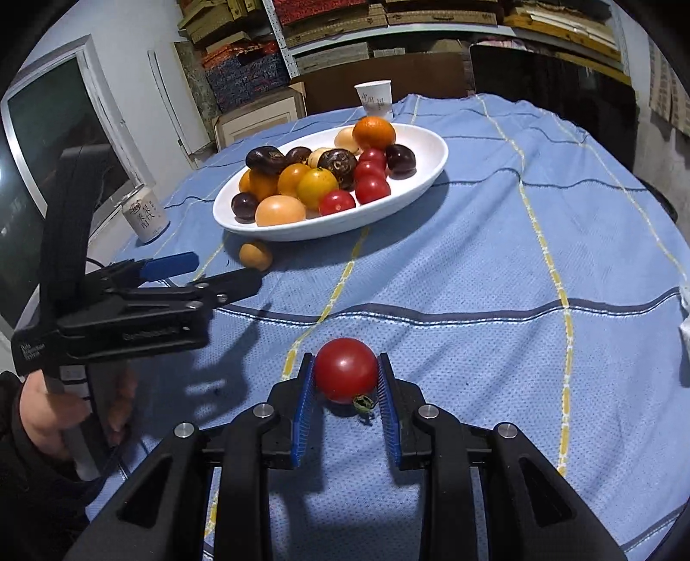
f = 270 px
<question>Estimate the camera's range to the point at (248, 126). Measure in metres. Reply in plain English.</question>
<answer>Roughly 1.238 m.</answer>
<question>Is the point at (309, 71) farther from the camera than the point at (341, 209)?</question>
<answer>yes</answer>
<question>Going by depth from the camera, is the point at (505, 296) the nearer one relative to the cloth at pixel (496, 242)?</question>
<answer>yes</answer>
